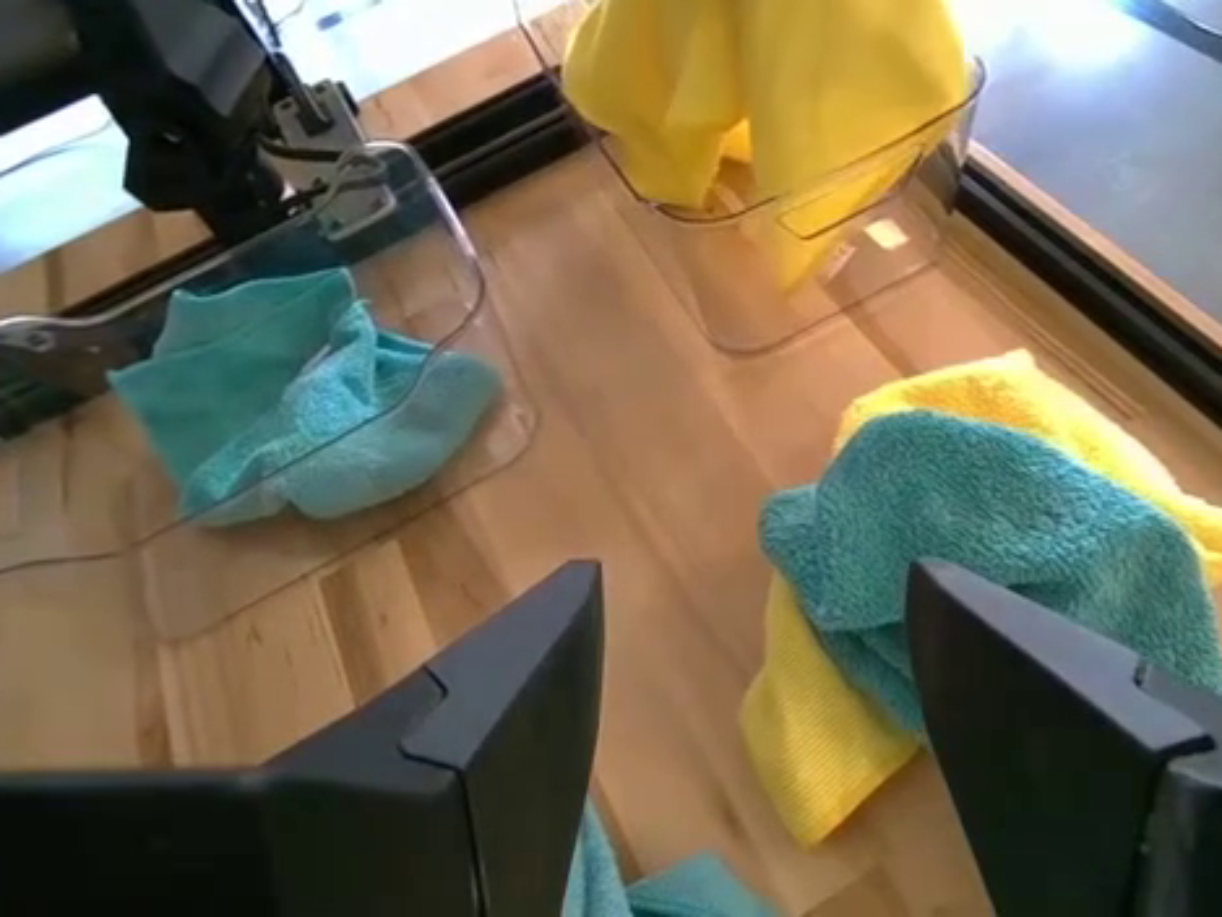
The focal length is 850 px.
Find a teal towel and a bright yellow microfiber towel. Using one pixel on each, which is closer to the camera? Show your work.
Teal towel: at (303, 410), depth ≈ 42.5 cm
Bright yellow microfiber towel: at (824, 743), depth ≈ 32.2 cm
Comparison: 32.2 < 42.5
Closer: bright yellow microfiber towel
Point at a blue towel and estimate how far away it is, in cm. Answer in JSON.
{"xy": [704, 876], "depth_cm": 30.8}
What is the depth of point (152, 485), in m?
0.490
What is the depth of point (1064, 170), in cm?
167.2
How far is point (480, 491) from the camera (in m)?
0.445
